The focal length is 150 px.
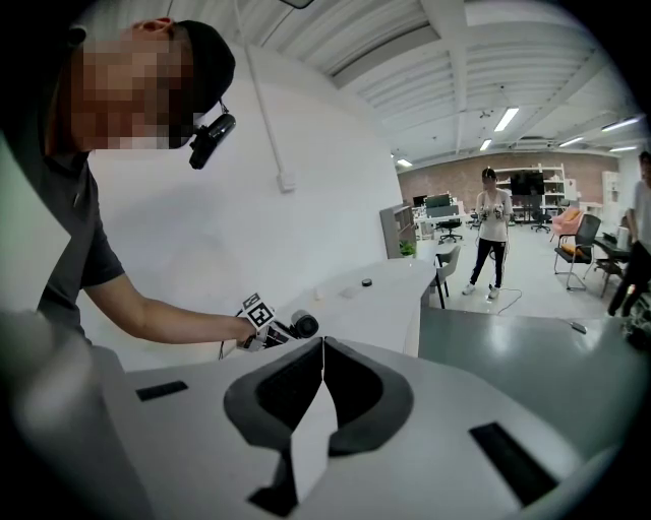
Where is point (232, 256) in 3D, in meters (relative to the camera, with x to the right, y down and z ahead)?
(-0.371, -0.022, 0.567)

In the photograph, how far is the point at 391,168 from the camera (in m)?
1.73

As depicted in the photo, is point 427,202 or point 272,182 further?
point 427,202

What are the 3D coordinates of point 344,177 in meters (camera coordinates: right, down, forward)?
(0.148, -0.632, 1.056)

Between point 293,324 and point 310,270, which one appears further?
point 310,270

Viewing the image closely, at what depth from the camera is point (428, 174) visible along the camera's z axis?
4.01 meters

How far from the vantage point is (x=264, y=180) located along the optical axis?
25.53 inches

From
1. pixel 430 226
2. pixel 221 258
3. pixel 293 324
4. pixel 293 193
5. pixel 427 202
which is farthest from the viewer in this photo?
pixel 430 226

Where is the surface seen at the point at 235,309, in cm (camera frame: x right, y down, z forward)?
(-36.7, 19.6, 57.0)

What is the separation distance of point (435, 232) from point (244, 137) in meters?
4.49

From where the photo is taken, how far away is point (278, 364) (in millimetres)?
76

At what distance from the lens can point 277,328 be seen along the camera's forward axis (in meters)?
0.43

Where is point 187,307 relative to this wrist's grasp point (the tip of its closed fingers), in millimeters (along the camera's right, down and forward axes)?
(-494, 114, 335)

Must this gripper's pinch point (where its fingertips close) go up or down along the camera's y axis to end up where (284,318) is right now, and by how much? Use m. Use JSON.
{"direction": "down", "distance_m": 0.194}

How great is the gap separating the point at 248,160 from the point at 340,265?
0.80 meters

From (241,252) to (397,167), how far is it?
5461mm

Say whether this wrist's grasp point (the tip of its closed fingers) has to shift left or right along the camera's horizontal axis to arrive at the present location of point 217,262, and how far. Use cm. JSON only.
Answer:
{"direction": "left", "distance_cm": 40.7}

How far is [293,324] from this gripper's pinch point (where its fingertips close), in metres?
0.40

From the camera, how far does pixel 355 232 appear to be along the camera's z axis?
114.5cm

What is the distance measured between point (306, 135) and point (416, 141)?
349.5 cm

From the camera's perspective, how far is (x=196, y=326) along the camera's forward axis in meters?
0.29

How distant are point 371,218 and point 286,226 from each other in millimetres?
874

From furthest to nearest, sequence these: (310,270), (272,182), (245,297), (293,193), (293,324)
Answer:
(310,270), (293,193), (272,182), (245,297), (293,324)

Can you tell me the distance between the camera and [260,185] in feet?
2.09

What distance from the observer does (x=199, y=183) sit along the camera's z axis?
45.9 centimetres

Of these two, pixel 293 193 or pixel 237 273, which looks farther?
pixel 293 193

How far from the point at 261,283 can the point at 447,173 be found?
581.3 centimetres
